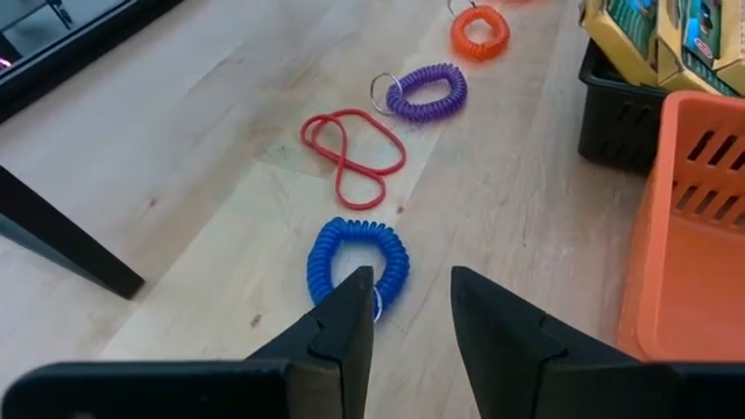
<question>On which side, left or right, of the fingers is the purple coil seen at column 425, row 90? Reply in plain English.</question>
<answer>Aligning the TCP with the purple coil seen at column 425, row 90 requires a shift to the right.</answer>
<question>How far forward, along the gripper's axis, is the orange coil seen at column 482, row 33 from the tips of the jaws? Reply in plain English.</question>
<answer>The along-axis distance from the fingertips to the orange coil seen at column 482, row 33 works out to 211 mm.</answer>
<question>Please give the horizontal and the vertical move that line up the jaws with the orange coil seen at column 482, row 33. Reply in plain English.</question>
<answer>Aligning the claw with the orange coil seen at column 482, row 33 in the gripper's frame takes 69 mm to the right and 86 mm up.</answer>
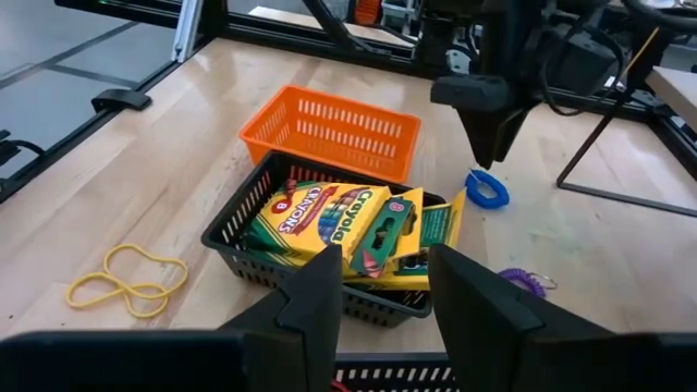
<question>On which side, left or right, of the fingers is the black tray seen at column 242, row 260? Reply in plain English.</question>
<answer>Aligning the TCP with the black tray seen at column 242, row 260 requires a shift to the left.</answer>
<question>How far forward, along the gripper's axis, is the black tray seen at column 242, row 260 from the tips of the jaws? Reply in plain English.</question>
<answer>The along-axis distance from the fingertips to the black tray seen at column 242, row 260 works out to 112 mm.</answer>
